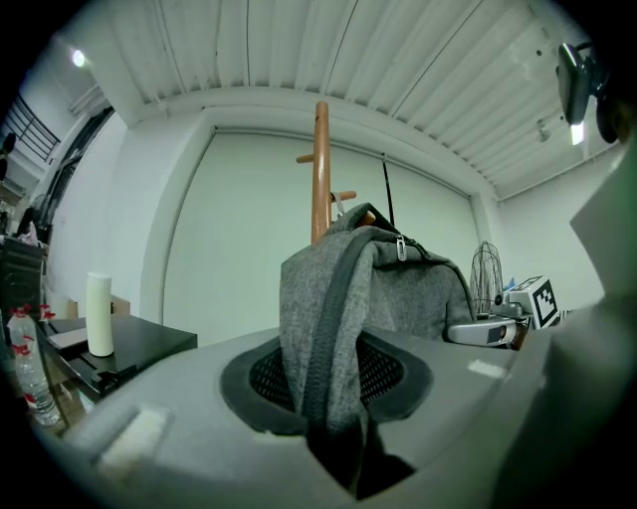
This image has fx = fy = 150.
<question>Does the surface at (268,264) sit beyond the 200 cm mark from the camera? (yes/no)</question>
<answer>No</answer>
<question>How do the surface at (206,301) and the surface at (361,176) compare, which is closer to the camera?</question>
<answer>The surface at (206,301)</answer>
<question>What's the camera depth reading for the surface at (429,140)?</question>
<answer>125.6 cm</answer>
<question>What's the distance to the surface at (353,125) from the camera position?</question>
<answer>112.2 cm</answer>
